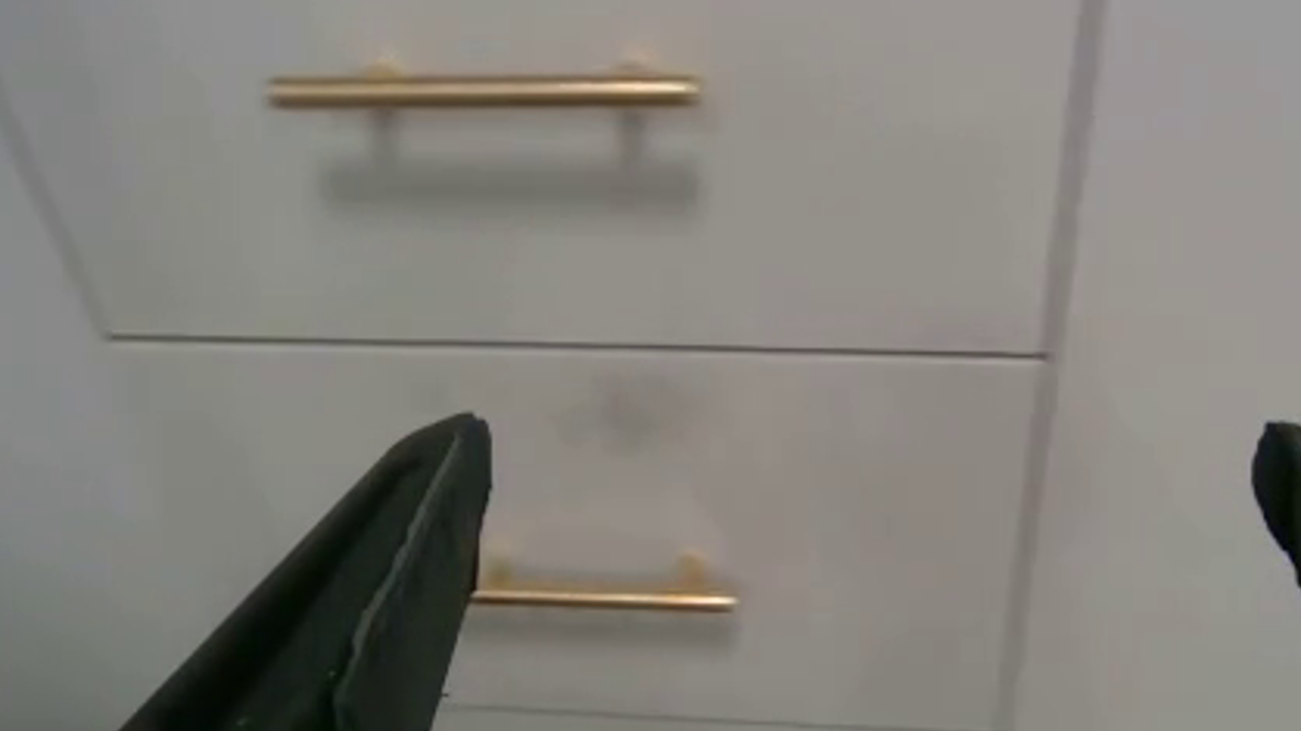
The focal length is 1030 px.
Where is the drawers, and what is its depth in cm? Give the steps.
Position in the image: (592, 231)
Edges: (29, 133), (1059, 133)
Apparent size = 1059 − 29 = 1030 px
Physical size ≈ 37.5 cm
Depth = focal length × physical size / apparent size = 1030 × 37.5 / 1030 = 37.5 cm
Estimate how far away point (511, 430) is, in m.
0.442
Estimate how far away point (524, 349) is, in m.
0.419
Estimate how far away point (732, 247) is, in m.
0.389
